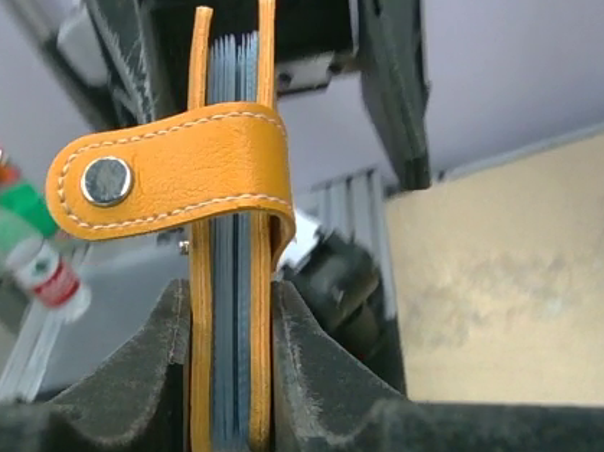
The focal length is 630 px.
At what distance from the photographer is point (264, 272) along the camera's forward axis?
12.6 cm

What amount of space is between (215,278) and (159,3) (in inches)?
5.19

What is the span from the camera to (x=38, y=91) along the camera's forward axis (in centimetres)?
84.4

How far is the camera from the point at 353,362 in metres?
0.094

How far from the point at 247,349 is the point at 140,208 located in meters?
0.035

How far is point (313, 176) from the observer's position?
91.0cm

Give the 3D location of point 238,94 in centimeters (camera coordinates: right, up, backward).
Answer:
(-1.4, 3.0, -14.0)

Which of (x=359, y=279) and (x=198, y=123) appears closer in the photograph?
(x=198, y=123)

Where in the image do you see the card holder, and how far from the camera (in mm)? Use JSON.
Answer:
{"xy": [234, 157], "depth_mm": 118}

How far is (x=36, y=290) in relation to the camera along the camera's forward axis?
856 mm

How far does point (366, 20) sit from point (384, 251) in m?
0.580

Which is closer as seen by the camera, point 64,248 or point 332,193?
point 332,193

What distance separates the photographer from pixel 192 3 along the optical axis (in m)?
0.220

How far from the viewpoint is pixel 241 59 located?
0.141 meters

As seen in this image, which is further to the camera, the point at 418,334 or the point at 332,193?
the point at 332,193

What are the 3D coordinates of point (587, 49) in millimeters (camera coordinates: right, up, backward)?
(328, 205, -756)

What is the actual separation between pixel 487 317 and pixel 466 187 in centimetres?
20.4

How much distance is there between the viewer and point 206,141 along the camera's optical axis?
4.66 inches
